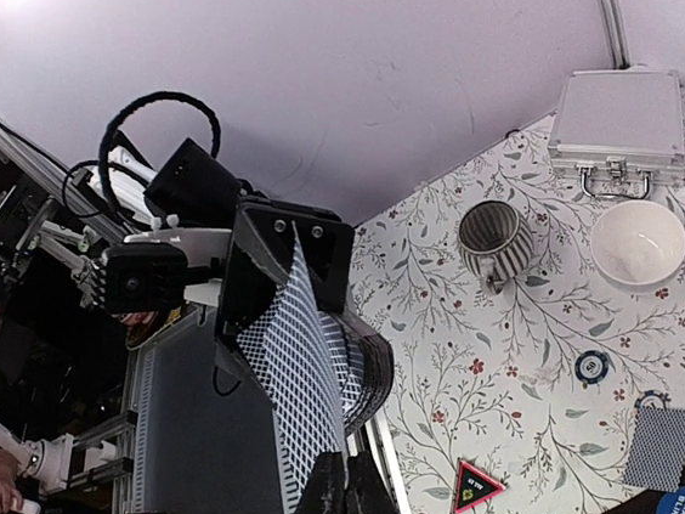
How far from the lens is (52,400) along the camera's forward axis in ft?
7.39

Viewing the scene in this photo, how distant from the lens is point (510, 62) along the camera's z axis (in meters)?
0.65

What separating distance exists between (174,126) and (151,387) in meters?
0.55

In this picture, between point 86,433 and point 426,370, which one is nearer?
point 426,370

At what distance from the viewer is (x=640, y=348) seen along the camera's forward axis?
0.37m

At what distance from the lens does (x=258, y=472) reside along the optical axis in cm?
54.5

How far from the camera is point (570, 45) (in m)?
0.63

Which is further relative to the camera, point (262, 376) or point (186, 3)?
point (186, 3)

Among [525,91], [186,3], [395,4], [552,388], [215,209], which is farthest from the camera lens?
[525,91]

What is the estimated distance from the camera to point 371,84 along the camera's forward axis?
0.65m

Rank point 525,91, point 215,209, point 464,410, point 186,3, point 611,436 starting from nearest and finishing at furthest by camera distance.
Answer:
point 215,209 < point 611,436 < point 464,410 < point 186,3 < point 525,91

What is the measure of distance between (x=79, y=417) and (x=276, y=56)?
2.77 m

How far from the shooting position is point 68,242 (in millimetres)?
1151

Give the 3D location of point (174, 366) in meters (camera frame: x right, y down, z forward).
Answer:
(-0.354, 0.231, 0.805)

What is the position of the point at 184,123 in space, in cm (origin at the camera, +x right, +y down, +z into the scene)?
(-26.4, -22.3, 63.3)

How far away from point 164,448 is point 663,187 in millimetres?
934

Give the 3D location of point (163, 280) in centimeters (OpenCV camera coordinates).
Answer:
(-9.7, 1.3, 21.1)

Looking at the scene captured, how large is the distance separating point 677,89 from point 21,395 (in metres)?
3.49

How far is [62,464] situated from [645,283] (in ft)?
3.90

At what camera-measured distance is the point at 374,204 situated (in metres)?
0.81

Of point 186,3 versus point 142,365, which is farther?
point 142,365

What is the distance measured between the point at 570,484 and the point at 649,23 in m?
0.73

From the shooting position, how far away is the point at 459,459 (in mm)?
418
